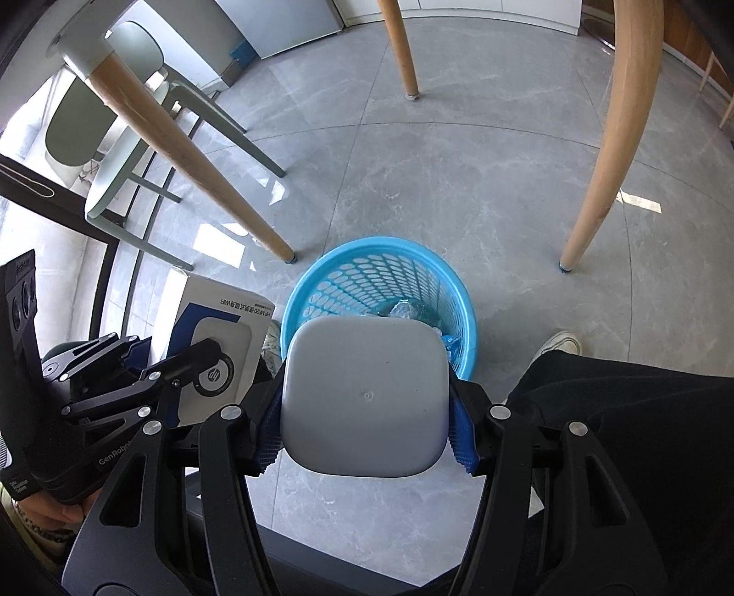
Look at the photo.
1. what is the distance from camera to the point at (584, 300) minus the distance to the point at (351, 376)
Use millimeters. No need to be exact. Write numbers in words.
Three hundred ninety-six millimetres.
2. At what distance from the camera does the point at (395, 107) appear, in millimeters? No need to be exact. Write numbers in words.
Seven hundred fifty-six millimetres.
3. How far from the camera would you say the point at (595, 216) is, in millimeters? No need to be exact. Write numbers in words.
Three hundred millimetres.
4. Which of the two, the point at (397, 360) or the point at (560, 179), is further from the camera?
The point at (560, 179).
